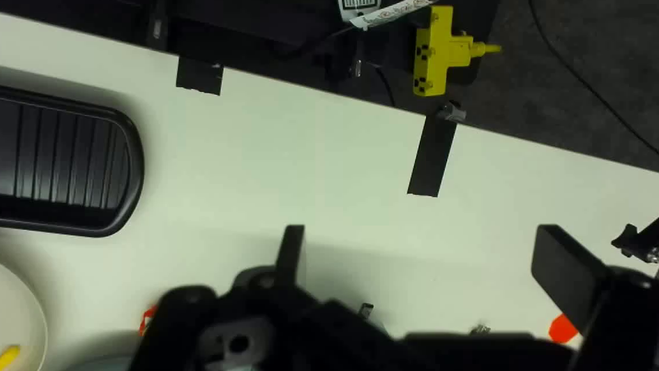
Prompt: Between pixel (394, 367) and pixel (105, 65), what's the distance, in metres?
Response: 0.491 m

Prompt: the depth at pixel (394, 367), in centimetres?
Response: 7.6 cm

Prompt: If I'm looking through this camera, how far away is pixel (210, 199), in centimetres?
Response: 53.6 cm

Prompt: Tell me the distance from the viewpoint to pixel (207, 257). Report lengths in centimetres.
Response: 56.0 cm

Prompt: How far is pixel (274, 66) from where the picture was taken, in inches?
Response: 20.0 in

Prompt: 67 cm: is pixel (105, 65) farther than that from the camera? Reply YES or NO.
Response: NO

